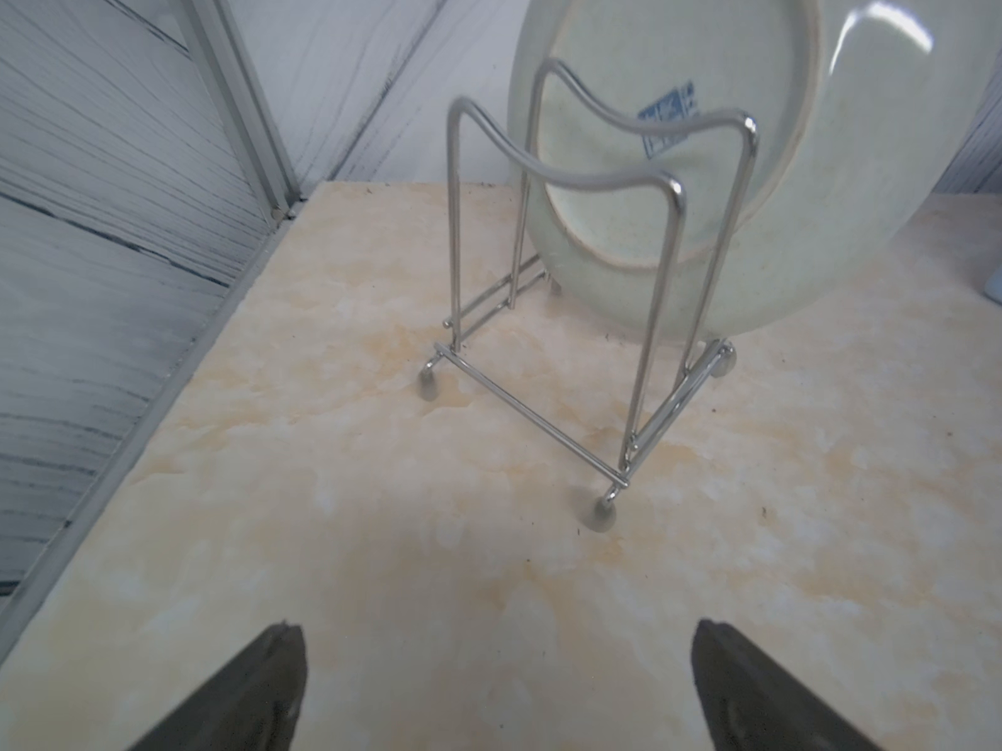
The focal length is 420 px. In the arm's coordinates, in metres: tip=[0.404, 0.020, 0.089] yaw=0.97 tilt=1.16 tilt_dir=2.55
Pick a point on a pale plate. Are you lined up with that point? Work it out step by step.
Pale plate: pixel (783, 192)
Spot straight below the gripper: (491, 687)
Error right in the picture ≈ 0.098 m
Error up in the picture ≈ 0.116 m
Picture right, in the arm's axes = (cos(yaw), sin(yaw)) = (cos(0.97), sin(0.97)) = (0.565, 0.825)
Picture up, in the arm's axes = (-sin(yaw), cos(yaw)) = (-0.825, 0.565)
Move = error right * picture right + error up * picture up = 0.098 * (0.565, 0.825) + 0.116 * (-0.825, 0.565) = (-0.040, 0.146) m
Goal = tip + move = (0.404, 0.020) + (-0.040, 0.146) = (0.364, 0.166) m
Distance to move = sqrt((-0.040)^2 + 0.146^2) = 0.151 m
Lined up (within 0.02 m)? 0.151 >= 0.02, so no
